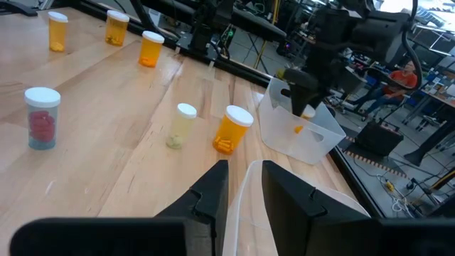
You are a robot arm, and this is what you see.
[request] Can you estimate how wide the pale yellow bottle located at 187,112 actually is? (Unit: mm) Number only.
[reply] 25
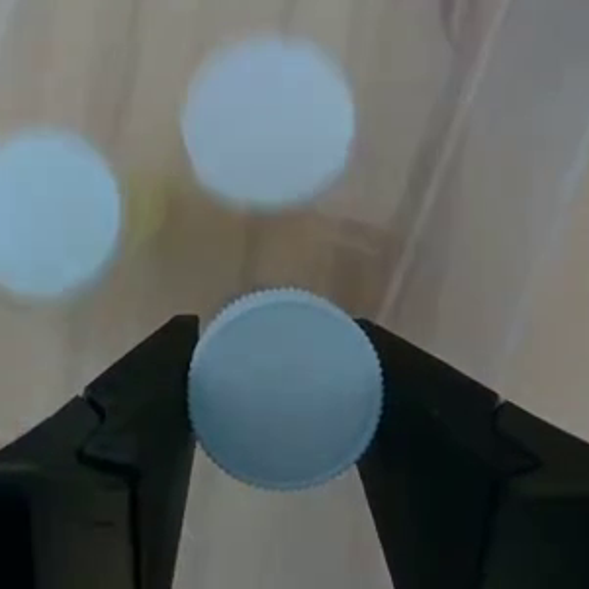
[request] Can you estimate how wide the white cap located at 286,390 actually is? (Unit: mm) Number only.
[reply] 23
